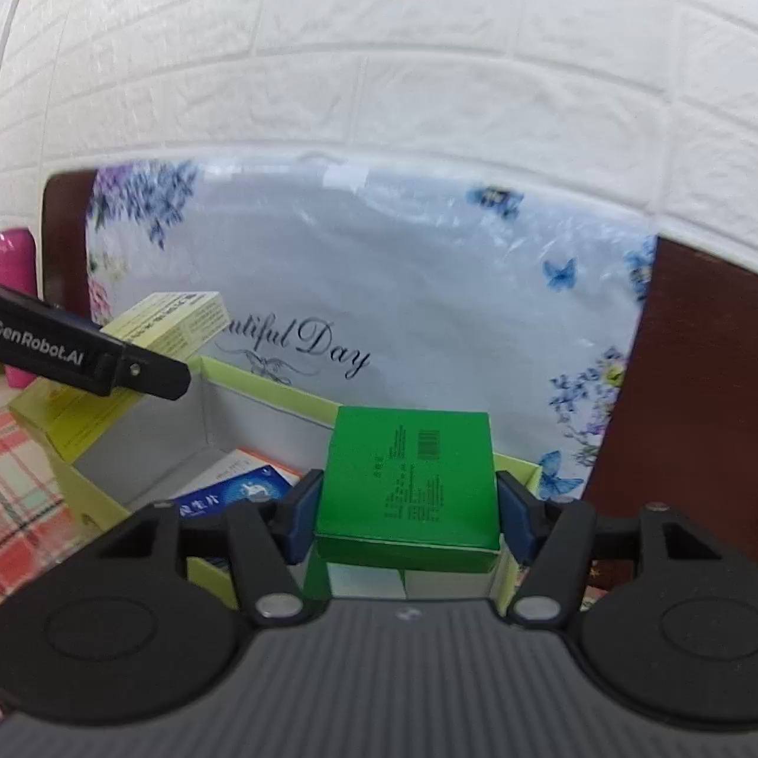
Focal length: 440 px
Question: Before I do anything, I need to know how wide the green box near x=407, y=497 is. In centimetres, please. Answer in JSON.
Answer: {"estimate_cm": 5.2}

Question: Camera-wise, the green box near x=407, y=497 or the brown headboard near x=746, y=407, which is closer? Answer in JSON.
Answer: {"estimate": "green box"}

